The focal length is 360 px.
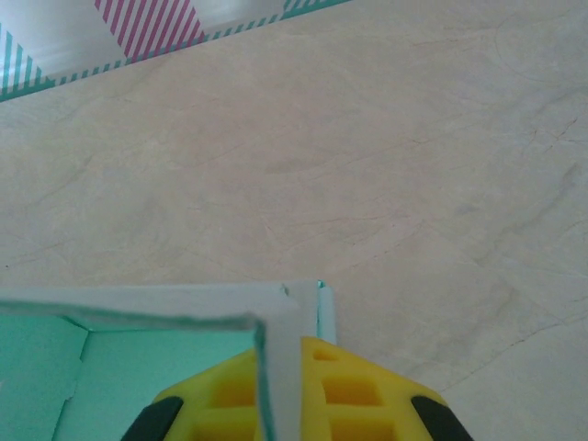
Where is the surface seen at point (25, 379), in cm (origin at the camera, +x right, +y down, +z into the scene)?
(-12.5, 7.5, 17.0)

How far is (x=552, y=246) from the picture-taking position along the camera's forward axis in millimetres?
197

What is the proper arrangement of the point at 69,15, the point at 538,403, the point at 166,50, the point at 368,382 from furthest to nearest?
1. the point at 166,50
2. the point at 69,15
3. the point at 538,403
4. the point at 368,382

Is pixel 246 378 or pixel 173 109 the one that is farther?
pixel 173 109

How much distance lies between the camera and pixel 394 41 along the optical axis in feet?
1.01

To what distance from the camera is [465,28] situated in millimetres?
303

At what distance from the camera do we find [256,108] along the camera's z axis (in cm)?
29.5

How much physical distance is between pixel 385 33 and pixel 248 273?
9.68 inches

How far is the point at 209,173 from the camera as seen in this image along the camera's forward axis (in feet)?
0.88

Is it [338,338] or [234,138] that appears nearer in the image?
[338,338]

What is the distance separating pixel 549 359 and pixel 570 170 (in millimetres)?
119

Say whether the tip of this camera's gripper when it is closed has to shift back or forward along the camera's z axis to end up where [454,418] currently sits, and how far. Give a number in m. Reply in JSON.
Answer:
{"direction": "back", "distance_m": 0.035}

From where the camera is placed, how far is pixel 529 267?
0.19 metres

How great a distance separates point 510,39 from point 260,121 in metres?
0.21

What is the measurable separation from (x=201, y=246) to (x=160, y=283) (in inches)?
1.34

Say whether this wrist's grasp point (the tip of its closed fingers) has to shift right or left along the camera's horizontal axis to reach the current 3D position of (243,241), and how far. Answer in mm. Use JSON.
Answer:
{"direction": "left", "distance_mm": 31}

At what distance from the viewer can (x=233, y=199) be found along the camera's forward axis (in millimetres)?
251

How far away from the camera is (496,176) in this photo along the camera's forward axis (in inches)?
8.89

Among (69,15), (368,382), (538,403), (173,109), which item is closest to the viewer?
(368,382)

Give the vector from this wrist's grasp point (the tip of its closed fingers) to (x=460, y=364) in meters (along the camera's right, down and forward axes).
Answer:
(0.082, 0.035, 0.083)

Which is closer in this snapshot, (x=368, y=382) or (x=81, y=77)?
(x=368, y=382)

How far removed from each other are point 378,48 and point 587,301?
240mm

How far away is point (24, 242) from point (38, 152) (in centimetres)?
9.5

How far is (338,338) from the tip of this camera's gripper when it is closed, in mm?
106

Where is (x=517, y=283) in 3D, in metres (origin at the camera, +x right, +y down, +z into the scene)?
(0.122, 0.033, 0.191)

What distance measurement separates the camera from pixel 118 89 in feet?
1.12

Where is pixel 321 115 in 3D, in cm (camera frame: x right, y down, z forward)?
(2.4, -8.2, 27.9)
